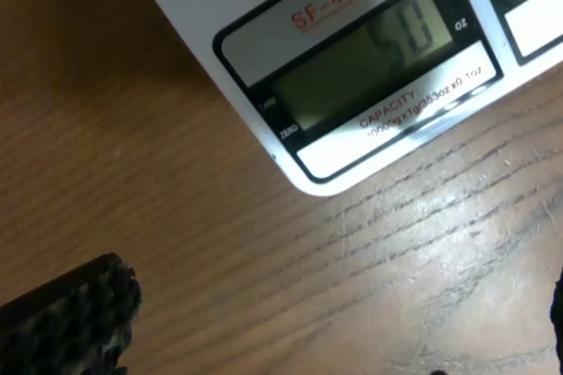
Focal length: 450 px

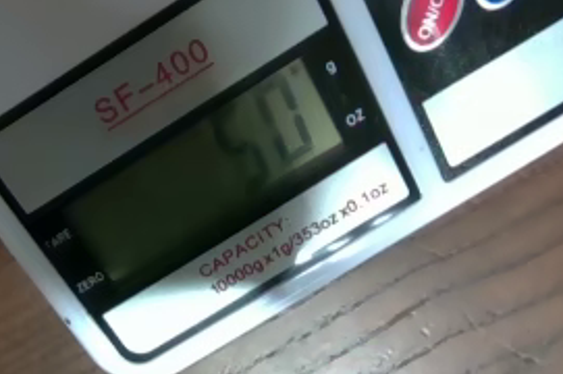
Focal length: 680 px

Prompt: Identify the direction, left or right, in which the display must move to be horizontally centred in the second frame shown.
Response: right

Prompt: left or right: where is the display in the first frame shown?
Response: right

